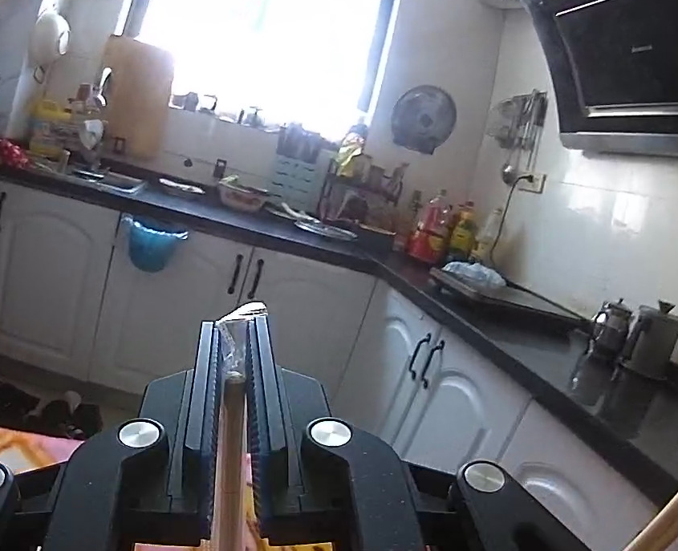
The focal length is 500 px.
How far into the scene is point (x=57, y=172), counting from the camera?
=> 1.30 m
What depth would a depth sensor at the camera report for point (x=434, y=372)?
=> 1.17 m
Give an estimate of the distance between point (x=399, y=374) and point (x=578, y=341).
=> 0.50 m
Range to point (x=306, y=216)?
=> 1.86 m
Give the depth of point (x=578, y=341) relative to the camera.
=> 1.21 m
Estimate how far point (x=275, y=214) lies from point (x=306, y=216) in the physical scene.
=> 0.12 m
